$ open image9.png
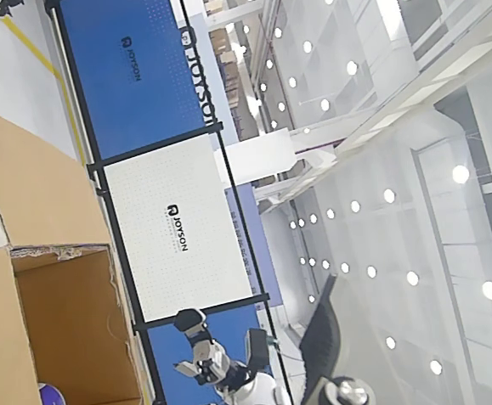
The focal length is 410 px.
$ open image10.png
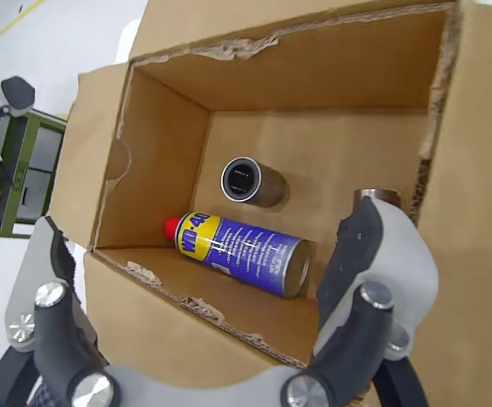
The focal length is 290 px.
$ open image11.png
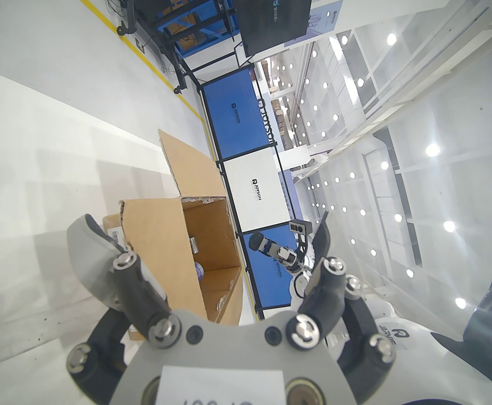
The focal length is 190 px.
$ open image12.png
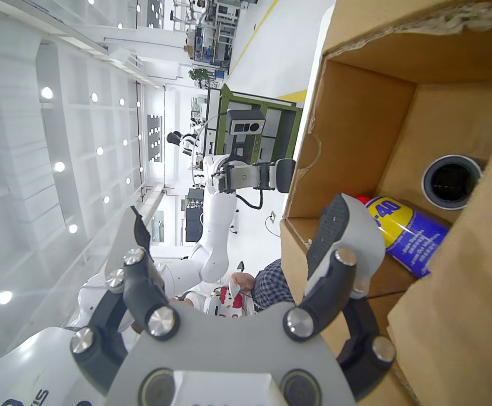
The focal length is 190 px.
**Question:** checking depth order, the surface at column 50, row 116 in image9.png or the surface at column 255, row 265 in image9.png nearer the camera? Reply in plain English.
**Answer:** The surface at column 50, row 116 in image9.png.

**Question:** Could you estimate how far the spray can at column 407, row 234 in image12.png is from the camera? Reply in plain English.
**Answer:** Maybe 0.19 m.

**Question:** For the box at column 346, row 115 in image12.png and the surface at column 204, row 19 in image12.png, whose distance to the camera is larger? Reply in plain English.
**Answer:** the surface at column 204, row 19 in image12.png

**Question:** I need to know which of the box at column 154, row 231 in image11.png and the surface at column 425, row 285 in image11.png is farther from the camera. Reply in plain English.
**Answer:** That would be the surface at column 425, row 285 in image11.png.

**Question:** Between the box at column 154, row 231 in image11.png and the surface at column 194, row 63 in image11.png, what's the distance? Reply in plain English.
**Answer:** roughly 3.57 m

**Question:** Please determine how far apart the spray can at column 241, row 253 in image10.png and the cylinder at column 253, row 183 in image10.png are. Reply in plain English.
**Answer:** About 0.08 m.

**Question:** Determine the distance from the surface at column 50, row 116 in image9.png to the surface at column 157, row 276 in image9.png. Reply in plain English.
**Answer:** That's roughly 1.45 m.

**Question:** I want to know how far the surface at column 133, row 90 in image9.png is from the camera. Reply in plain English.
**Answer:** Estimated at 3.33 m.

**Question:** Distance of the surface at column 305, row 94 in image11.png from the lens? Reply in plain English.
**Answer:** Depth: 6.06 m.

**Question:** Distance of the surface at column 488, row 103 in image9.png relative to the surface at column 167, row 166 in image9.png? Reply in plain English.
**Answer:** It's about 3.66 m.

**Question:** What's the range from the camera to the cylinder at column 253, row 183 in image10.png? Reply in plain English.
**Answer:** Somewhere near 0.32 m.

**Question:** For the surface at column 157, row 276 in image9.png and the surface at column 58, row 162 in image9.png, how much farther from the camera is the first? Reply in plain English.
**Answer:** I'd say 2.72 m.

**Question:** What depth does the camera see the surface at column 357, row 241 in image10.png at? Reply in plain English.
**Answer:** I'd estimate 0.09 m.

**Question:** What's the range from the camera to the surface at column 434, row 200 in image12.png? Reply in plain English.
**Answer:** I'd estimate 0.16 m.

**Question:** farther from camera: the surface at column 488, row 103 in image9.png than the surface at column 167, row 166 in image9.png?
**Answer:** yes

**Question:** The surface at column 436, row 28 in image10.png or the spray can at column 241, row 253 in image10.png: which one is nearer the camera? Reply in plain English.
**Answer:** The surface at column 436, row 28 in image10.png is closest.

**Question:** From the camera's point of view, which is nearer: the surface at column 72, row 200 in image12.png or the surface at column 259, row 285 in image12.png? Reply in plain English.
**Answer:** I'd say the surface at column 259, row 285 in image12.png.

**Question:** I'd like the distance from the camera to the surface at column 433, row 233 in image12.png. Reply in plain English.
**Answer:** Approximately 0.17 m.

